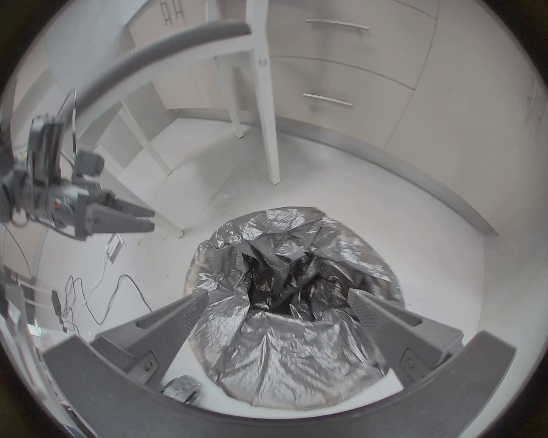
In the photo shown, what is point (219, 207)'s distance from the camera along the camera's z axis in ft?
1.562

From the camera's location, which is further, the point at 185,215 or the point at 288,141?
the point at 288,141

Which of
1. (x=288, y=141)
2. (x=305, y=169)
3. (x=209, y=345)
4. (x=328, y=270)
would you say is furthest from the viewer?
(x=288, y=141)

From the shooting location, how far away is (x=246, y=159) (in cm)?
56.3

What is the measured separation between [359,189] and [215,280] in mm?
518

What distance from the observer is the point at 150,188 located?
548 millimetres

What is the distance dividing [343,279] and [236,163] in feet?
1.807

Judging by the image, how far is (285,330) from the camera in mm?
140

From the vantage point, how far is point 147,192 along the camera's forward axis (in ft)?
1.771

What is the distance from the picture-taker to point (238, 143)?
615mm

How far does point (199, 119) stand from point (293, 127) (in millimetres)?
627

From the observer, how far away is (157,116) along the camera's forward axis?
0.681 m

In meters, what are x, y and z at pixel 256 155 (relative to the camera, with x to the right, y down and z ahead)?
(-0.073, -0.255, 0.570)

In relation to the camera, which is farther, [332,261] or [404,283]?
[404,283]

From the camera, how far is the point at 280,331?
0.139 meters

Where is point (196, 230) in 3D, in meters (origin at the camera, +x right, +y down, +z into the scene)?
(-0.250, 0.037, 0.445)

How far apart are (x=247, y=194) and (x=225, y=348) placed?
1.416 feet

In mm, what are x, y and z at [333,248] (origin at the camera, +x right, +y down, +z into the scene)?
(65, 32, 153)

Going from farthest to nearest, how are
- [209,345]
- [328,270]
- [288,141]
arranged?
[288,141] → [328,270] → [209,345]

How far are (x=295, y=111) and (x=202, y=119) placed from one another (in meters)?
0.659

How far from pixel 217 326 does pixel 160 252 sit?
438mm

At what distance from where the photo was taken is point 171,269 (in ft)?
1.286

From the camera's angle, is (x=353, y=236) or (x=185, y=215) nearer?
(x=353, y=236)
